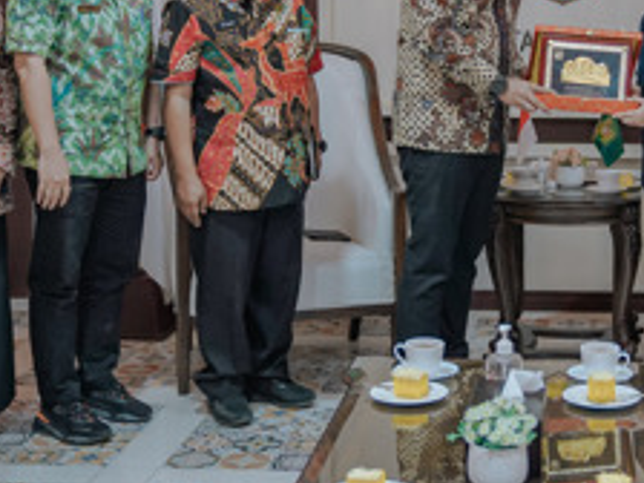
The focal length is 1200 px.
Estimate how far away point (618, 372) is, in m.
2.603
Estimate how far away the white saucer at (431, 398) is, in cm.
251.0
